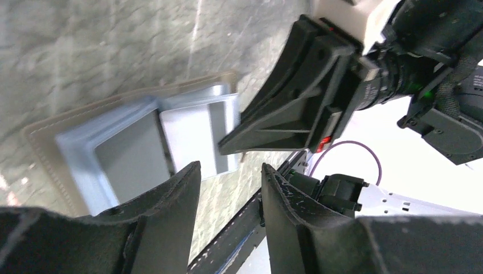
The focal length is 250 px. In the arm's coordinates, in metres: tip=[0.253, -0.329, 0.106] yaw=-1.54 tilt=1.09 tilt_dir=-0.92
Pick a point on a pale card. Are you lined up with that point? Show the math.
Pale card: at (191, 134)
Going straight down, the gripper lands at: (138, 138)
Offset right in the picture: about 0.029 m
Offset up in the picture: about 0.001 m
Picture right, in the arm's axes = (cos(yaw), sin(yaw)) = (cos(-1.54), sin(-1.54)) = (0.031, -1.000)
Picture up, in the arm's axes = (-sin(yaw), cos(yaw)) = (1.000, 0.031)
Move = offset right * picture right + offset up * picture up = 0.029 * (0.031, -1.000) + 0.001 * (1.000, 0.031) = (0.002, -0.029) m
New position = tip + move = (0.253, -0.329) + (0.002, -0.029) = (0.255, -0.358) m
Length of the move = sqrt(0.002^2 + (-0.029)^2) = 0.029 m
Lined up (within 0.02 m)? 0.029 >= 0.02, so no
